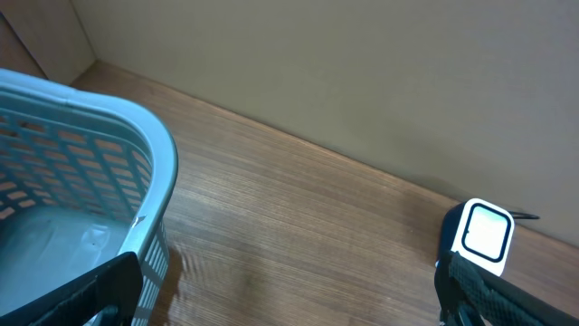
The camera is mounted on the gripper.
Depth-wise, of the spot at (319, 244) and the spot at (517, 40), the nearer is the spot at (517, 40).
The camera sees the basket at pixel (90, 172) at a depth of 321 millimeters.
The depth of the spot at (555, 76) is 357 millimeters.
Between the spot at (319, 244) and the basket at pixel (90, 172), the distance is 350 millimeters.
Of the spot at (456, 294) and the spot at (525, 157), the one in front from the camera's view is the spot at (456, 294).
